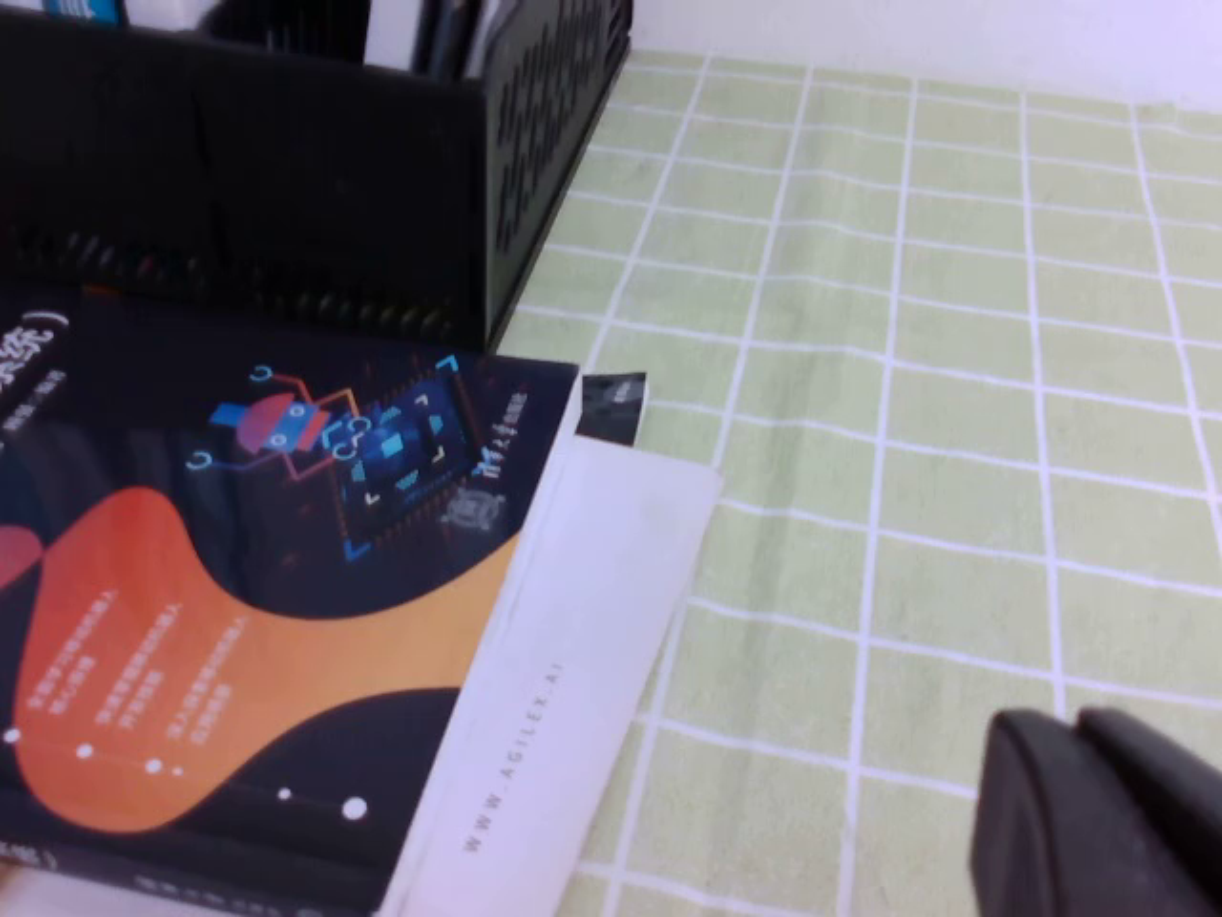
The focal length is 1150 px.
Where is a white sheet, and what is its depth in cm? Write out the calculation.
Position in the image: (575, 633)
Opposite edges: (479, 645), (637, 703)
Size in the image = √((637 - 479)² + (703 - 645)²) = 168 px
Real size ≈ 4.1 cm
Depth = focal length × real size / size in the image = 1150 × 4.1 / 168 = 28.1 cm
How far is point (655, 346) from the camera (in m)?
0.389
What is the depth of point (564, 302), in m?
0.405
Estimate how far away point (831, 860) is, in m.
0.257
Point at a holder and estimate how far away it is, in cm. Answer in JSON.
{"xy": [289, 172], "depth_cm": 33.5}
